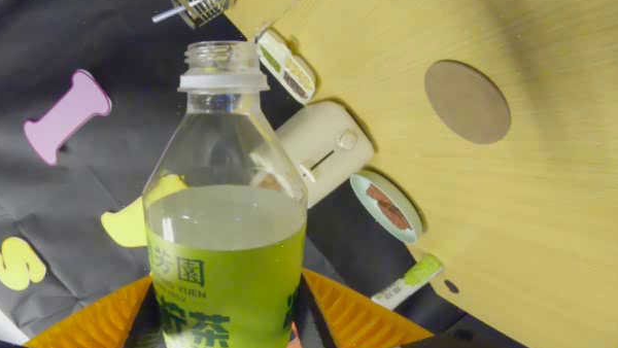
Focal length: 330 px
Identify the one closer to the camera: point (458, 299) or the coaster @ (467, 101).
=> The coaster @ (467, 101).
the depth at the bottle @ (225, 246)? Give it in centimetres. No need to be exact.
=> ~10 cm.
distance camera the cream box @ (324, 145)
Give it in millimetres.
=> ~548 mm.
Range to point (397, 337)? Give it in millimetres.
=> ~93 mm.
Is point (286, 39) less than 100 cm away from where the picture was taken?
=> Yes.
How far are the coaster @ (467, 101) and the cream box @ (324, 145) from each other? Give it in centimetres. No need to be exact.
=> ~26 cm.
